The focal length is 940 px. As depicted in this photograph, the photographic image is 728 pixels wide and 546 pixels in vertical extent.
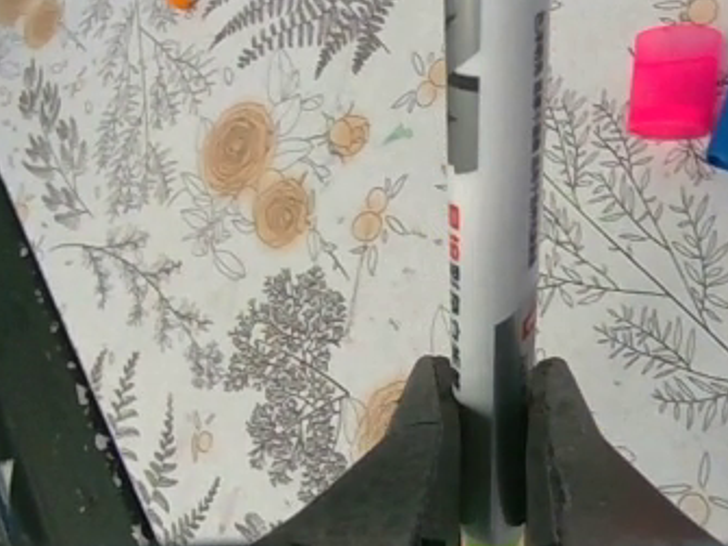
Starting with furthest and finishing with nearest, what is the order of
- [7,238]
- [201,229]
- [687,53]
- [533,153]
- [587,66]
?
1. [7,238]
2. [201,229]
3. [587,66]
4. [687,53]
5. [533,153]

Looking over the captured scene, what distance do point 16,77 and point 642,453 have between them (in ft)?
1.26

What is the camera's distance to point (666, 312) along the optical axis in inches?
10.36

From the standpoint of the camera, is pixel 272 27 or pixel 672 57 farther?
pixel 272 27

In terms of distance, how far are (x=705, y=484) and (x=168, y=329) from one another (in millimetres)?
225

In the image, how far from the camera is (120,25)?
1.510 ft

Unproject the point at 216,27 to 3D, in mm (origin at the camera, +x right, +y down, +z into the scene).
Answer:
(-62, -106, 417)

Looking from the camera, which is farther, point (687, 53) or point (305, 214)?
point (305, 214)

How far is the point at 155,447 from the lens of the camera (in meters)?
0.38

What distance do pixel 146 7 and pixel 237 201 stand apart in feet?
0.41

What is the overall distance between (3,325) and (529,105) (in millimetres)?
407

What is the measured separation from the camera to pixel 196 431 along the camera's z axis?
1.200ft

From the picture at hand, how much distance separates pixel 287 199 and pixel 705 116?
0.17 m

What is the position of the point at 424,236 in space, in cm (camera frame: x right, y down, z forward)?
(2.2, -1.3, 32.3)

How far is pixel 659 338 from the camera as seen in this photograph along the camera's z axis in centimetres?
26.2

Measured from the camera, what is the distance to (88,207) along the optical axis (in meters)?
0.44

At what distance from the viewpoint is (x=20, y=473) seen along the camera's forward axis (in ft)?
1.38

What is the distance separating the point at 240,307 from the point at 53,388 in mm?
107

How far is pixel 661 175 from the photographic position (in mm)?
274

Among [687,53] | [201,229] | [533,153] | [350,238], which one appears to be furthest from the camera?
[201,229]

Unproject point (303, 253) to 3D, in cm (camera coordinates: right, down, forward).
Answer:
(-2.1, -0.7, 35.5)

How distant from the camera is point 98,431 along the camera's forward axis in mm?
400

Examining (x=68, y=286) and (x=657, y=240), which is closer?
(x=657, y=240)
